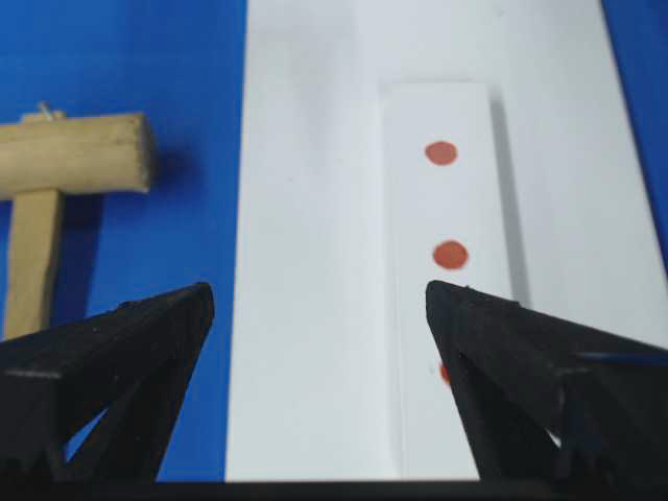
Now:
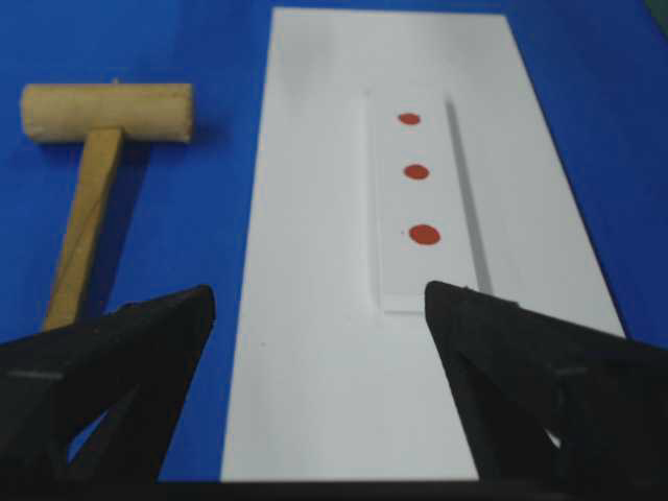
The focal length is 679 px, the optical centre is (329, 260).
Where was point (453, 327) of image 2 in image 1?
on the gripper
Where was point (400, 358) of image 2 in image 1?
out of view
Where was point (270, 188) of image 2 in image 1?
[257, 269]
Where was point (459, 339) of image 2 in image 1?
on the gripper
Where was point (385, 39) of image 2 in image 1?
out of view
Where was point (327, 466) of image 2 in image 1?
out of view
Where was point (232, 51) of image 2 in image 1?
[199, 17]
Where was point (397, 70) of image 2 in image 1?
[422, 37]
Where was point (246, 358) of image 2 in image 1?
out of view
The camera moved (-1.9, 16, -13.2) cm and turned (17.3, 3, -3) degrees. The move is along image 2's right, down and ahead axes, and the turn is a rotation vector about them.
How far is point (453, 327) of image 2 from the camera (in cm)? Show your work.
Match in image 1: it moves with the camera, so can't triangulate
Depth by eye ≈ 13.8 cm
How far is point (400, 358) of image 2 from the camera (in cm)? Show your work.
Match in image 1: out of view, so can't triangulate
Depth by eye ≈ 37.9 cm
